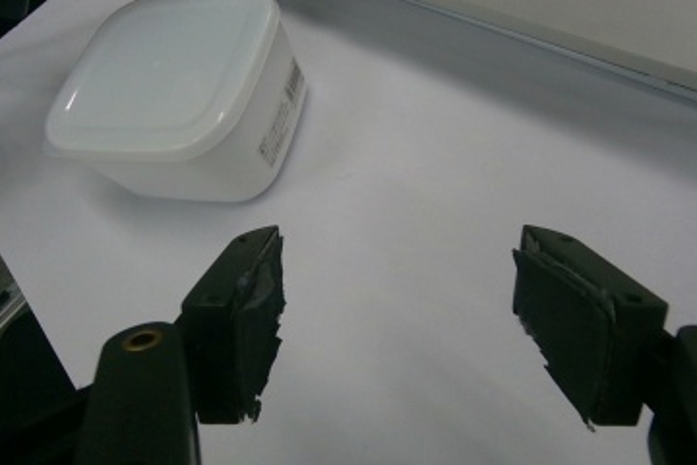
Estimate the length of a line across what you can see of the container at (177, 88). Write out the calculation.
Actual size ≈ 13.8 cm
Opposite edges: (55, 101), (303, 101)
Apparent size = 303 - 55 = 248 px
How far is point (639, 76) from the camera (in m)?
0.209
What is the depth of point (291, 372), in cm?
19.9
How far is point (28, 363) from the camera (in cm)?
33.7
